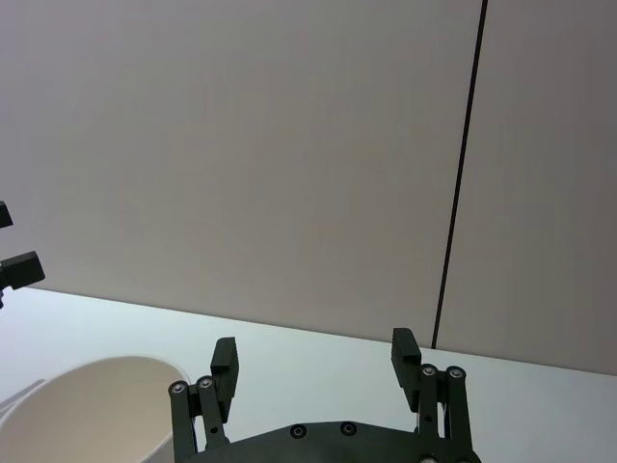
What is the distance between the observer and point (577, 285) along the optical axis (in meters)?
0.365

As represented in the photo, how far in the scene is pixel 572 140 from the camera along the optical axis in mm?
323

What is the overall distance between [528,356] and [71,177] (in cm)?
57.1

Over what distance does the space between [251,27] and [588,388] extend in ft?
1.580

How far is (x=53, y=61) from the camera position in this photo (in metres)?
0.418

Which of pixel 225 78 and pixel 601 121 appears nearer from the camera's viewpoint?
pixel 601 121

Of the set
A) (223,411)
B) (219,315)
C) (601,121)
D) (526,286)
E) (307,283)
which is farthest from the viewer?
(219,315)

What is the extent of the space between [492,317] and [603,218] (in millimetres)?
139

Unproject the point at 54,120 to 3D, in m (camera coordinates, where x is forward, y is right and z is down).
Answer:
(0.446, -0.297, -0.132)

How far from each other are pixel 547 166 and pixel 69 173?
0.525 metres

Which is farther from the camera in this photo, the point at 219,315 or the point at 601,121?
the point at 219,315

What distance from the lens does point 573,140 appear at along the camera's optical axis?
1.059ft

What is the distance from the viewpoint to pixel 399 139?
359mm

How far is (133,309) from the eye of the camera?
505 millimetres

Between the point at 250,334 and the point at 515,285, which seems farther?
the point at 250,334

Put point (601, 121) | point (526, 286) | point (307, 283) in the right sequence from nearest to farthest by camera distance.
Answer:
point (601, 121)
point (526, 286)
point (307, 283)

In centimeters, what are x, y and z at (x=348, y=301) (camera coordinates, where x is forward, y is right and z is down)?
(43.5, 4.9, 8.0)

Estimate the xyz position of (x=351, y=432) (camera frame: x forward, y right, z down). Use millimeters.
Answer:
(101, 12, 54)

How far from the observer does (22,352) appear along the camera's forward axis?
16.63 inches

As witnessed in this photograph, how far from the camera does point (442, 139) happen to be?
1.146 feet

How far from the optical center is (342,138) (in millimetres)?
371

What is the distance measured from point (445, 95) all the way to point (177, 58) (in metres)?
0.264

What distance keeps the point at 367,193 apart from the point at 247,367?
0.224 metres
